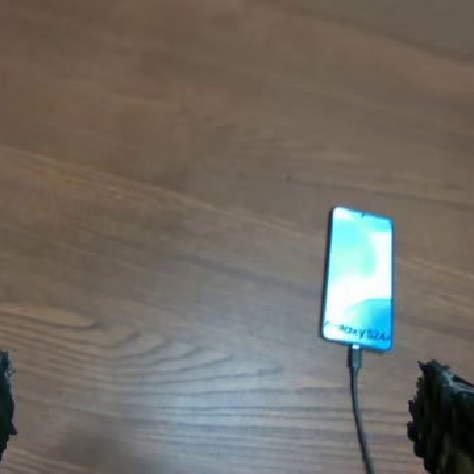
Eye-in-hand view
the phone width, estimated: 3.0 in
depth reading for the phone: 17.5 in
